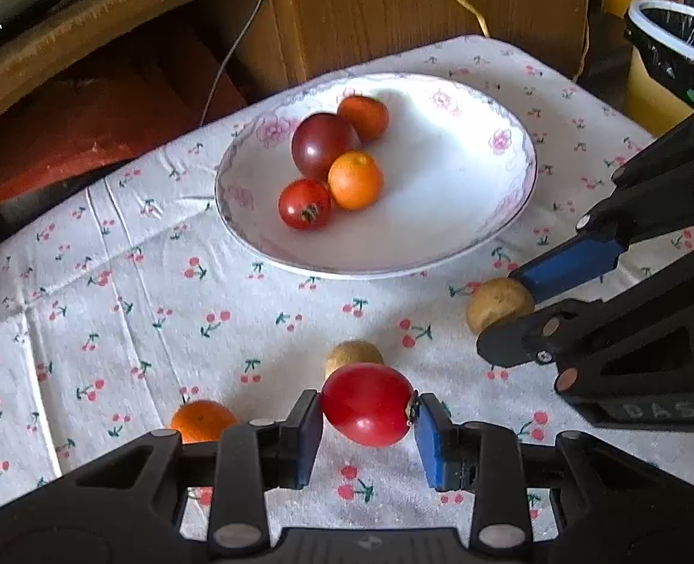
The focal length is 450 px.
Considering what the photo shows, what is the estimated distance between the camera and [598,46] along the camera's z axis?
2.048 feet

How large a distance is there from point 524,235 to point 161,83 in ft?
1.177

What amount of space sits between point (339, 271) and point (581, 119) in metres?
0.237

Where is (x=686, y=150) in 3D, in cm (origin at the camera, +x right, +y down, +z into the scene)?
(11.5, -4.6, 11.7)

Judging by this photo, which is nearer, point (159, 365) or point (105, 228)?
point (159, 365)

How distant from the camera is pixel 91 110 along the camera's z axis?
307 mm

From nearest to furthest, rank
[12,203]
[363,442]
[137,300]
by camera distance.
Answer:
1. [363,442]
2. [137,300]
3. [12,203]

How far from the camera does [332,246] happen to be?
0.779ft

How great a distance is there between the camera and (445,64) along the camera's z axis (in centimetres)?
34.6

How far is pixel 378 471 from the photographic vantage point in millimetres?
171

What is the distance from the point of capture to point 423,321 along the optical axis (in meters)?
0.211

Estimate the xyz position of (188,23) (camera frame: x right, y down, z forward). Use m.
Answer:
(-0.193, -0.312, 0.455)

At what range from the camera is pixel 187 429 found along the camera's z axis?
0.542ft

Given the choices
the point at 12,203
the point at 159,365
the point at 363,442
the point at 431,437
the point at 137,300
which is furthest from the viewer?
the point at 12,203

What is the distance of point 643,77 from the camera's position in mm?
465

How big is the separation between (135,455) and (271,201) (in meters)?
0.197

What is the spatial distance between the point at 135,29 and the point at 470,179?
422mm

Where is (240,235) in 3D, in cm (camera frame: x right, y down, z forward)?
(-5.2, -2.3, 21.7)

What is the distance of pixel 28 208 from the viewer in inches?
11.73

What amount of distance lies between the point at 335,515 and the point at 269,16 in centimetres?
36.3

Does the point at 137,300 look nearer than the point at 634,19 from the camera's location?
Yes

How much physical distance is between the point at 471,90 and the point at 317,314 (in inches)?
7.03

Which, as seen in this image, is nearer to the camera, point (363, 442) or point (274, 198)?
point (363, 442)
